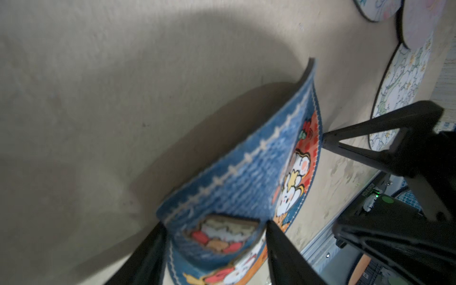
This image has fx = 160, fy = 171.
Q: what correction lines the end effector up with the blue cartoon coaster @ (252, 188)? horizontal and vertical
A: 1cm to the right and 3cm up
